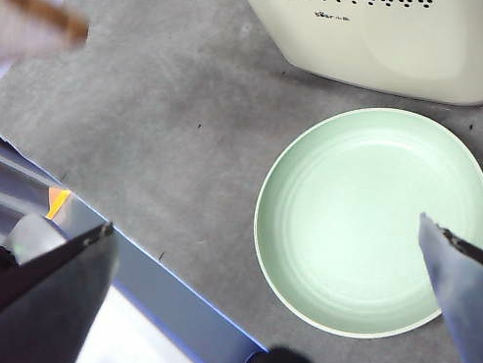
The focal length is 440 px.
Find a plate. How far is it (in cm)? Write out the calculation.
Position in the image: (373, 220)
Opposite edges: (299, 317), (439, 125)
Apparent span = sqrt((439 - 299)**2 + (317 - 125)**2) = 238 px
Actual span ~ 20.3 cm
Depth = focal length * actual span / apparent span = 440 * 20.3 / 238 = 37.5 cm
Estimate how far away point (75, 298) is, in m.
0.105
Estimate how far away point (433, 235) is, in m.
0.126
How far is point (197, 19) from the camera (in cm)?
63.2
